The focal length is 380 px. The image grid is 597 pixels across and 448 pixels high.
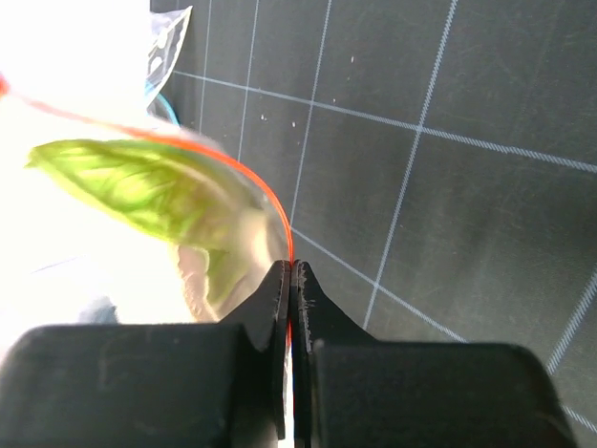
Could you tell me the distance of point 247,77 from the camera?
1.203 ft

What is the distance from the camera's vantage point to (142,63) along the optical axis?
21.68 inches

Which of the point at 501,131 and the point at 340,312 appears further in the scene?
the point at 501,131

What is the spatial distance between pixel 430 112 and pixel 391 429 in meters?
0.215

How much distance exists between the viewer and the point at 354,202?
0.887 feet

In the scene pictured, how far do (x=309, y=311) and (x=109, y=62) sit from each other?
0.665 meters

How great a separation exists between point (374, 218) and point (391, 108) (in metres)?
0.073

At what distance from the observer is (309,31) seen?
0.291 metres

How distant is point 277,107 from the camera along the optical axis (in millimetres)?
334

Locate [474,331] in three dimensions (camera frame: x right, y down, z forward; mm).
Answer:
(98, 60, 207)

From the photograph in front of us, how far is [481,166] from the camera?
7.69 inches

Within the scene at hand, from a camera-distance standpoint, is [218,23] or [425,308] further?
[218,23]

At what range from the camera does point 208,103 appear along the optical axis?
440mm

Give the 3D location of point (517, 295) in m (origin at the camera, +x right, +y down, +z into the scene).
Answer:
(0.110, 0.036, 0.187)

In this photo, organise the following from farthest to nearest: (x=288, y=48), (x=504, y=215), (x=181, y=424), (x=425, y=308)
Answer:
(x=288, y=48)
(x=425, y=308)
(x=504, y=215)
(x=181, y=424)

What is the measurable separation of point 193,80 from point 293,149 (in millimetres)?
227

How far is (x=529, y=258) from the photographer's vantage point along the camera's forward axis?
181 mm
